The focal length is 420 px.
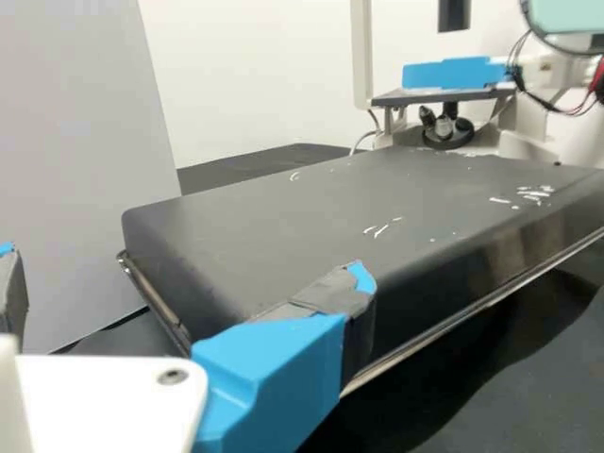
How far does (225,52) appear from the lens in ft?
4.351

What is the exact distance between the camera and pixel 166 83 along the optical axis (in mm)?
1235

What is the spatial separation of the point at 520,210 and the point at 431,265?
0.345 ft

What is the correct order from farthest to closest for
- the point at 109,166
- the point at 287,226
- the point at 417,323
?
the point at 109,166 → the point at 287,226 → the point at 417,323

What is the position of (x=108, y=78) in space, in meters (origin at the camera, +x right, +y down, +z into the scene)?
(-0.181, -0.141, 0.404)

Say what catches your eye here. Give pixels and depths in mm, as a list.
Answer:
- flat black box (359, 237): 279 mm

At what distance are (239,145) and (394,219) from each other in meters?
1.200

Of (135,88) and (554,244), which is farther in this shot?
(135,88)

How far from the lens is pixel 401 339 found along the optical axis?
22.9cm

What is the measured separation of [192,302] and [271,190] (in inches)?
7.23

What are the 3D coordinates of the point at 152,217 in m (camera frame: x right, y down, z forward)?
(-0.130, -0.009, 0.374)

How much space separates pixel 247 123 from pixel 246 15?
0.326 m

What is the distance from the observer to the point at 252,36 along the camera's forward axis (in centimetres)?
137.0

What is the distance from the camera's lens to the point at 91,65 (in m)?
0.392

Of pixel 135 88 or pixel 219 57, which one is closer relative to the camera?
pixel 135 88

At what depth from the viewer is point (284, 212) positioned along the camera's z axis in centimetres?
34.6

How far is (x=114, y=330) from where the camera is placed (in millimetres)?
434

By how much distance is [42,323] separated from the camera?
0.404m
